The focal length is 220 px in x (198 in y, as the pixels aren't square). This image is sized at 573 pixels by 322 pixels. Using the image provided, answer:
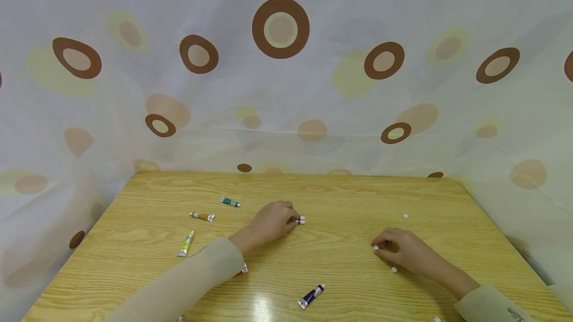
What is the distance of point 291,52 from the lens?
1.377 feet

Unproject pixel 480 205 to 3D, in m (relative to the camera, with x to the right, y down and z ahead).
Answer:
(0.542, 0.133, 0.603)

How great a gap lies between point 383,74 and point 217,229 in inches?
20.82

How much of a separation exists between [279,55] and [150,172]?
545 mm

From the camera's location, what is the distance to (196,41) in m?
0.40

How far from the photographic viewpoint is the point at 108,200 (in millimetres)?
596

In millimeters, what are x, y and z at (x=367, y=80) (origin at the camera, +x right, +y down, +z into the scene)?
(175, -185, 453)

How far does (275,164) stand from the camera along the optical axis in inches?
26.20

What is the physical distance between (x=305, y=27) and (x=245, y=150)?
35.3 centimetres

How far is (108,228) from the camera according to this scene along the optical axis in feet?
1.76

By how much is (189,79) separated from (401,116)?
18.90 inches

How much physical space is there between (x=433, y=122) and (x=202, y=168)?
641mm

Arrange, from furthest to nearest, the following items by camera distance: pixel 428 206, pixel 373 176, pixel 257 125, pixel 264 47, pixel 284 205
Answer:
pixel 373 176 > pixel 428 206 > pixel 257 125 > pixel 284 205 > pixel 264 47

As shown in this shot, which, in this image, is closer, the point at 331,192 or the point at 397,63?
the point at 397,63

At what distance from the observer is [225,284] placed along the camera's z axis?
1.448ft

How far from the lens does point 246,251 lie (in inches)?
16.76

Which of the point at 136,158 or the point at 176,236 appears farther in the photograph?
the point at 136,158

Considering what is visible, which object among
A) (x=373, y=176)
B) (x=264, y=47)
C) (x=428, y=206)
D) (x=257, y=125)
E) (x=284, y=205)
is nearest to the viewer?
(x=264, y=47)

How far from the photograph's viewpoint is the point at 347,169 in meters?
0.67

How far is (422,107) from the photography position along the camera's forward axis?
0.51m

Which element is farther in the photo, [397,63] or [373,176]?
[373,176]

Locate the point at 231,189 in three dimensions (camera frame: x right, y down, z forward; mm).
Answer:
(-141, 88, 634)

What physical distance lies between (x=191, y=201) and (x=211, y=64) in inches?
15.04
